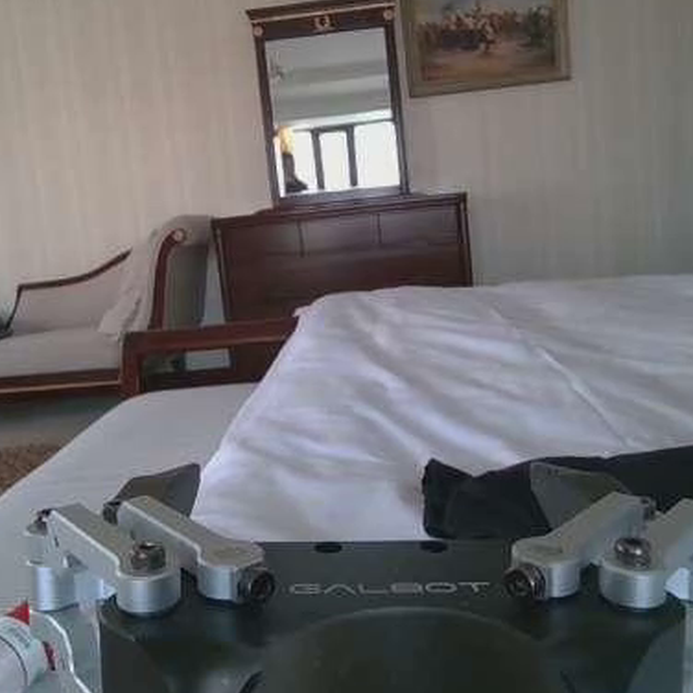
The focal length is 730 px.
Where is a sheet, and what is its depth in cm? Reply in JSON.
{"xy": [485, 376], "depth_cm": 87.8}
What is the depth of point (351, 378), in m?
0.930
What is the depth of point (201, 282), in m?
3.504
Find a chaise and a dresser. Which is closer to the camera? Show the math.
Chaise: pixel (80, 316), depth ≈ 382.1 cm
Dresser: pixel (284, 257), depth ≈ 335.9 cm
Comparison: 335.9 < 382.1
Closer: dresser
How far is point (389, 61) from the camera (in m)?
3.636
